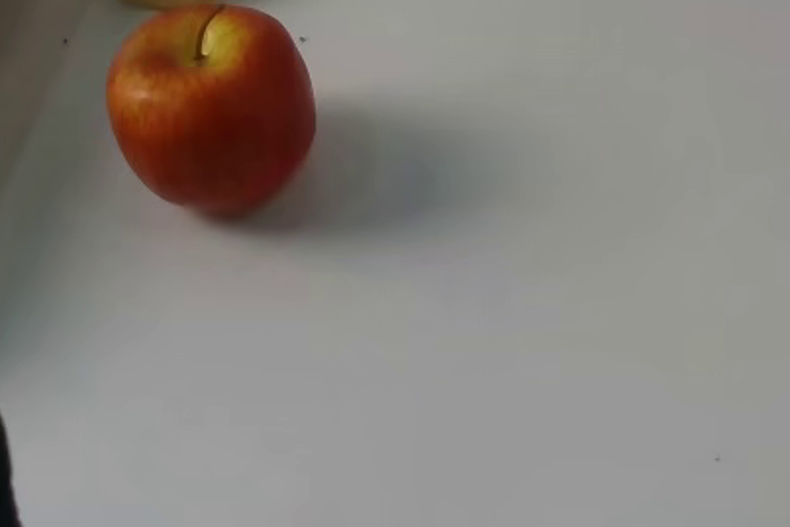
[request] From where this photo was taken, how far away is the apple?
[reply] The camera is 42.5 cm from the apple.
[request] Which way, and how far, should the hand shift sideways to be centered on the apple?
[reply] Best guess: 8.3 cm left.
